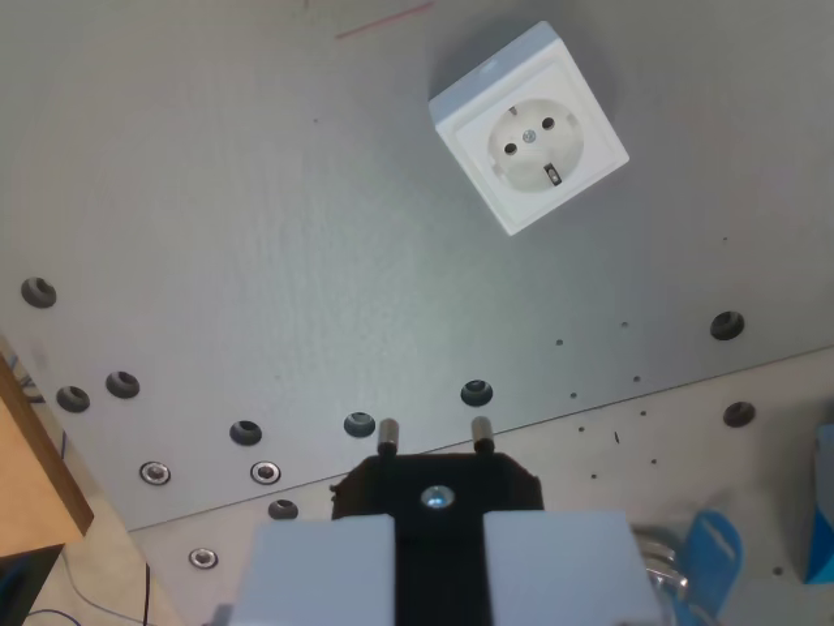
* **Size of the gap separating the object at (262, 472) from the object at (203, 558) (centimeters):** 6
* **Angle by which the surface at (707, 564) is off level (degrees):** 70
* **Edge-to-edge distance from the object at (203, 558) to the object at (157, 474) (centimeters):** 5
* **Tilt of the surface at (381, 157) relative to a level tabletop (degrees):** 0
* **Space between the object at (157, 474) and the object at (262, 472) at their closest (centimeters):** 5
